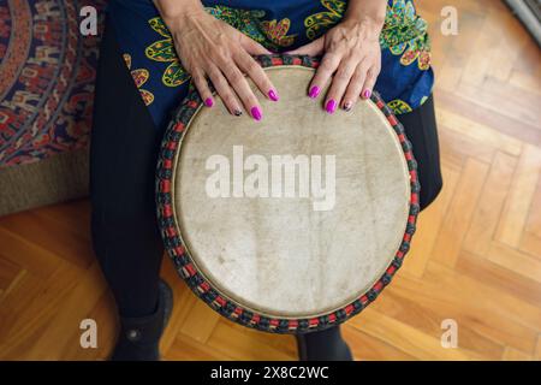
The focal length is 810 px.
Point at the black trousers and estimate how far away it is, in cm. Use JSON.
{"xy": [136, 182], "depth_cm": 122.8}
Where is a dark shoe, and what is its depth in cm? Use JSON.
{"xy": [144, 331], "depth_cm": 142.8}
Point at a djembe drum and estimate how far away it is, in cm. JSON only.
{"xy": [286, 205], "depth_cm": 112.7}
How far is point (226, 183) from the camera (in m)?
1.122
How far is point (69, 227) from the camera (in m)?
1.608
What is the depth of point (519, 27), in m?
1.930
